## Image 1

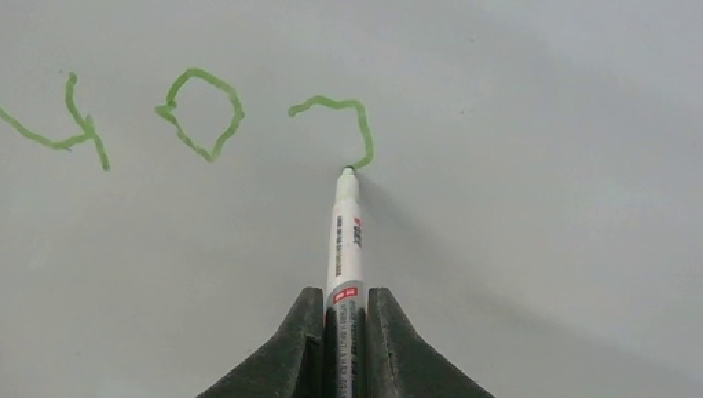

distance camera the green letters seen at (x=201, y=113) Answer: approx. 8.6 inches
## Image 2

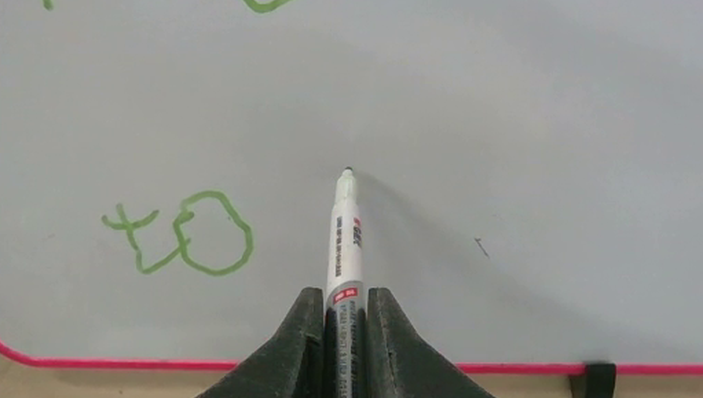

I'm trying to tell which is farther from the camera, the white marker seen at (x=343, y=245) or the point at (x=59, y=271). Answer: the point at (x=59, y=271)
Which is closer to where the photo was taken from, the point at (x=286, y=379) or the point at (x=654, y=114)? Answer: the point at (x=286, y=379)
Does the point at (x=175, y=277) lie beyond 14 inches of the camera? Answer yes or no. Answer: no
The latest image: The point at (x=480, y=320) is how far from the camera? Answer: approx. 10.2 inches
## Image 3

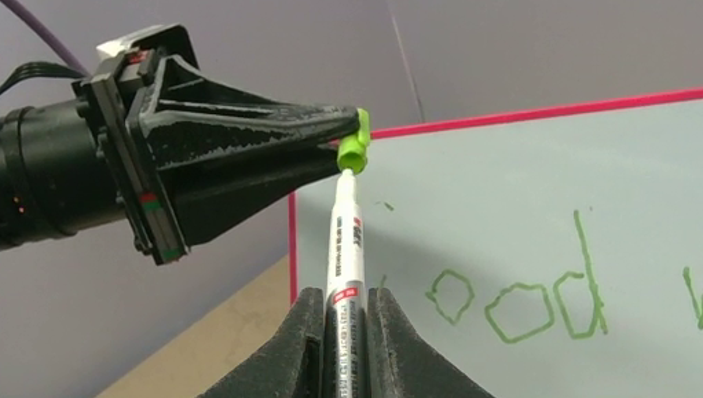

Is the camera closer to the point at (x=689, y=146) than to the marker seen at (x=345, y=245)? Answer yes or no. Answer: no
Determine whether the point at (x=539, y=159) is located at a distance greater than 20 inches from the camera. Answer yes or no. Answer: no
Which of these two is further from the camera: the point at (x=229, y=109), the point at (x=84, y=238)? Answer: the point at (x=84, y=238)
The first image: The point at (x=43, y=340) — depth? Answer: approx. 10.4 inches
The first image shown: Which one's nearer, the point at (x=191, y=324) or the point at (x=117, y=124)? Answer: the point at (x=117, y=124)
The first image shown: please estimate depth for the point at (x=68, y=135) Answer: approx. 8.8 inches
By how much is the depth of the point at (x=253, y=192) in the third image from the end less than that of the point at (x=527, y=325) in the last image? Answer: 4.3 inches
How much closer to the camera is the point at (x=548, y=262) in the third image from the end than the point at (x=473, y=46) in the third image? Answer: 23.5 inches
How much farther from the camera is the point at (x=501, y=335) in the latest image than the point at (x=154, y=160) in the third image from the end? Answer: 4.8 inches
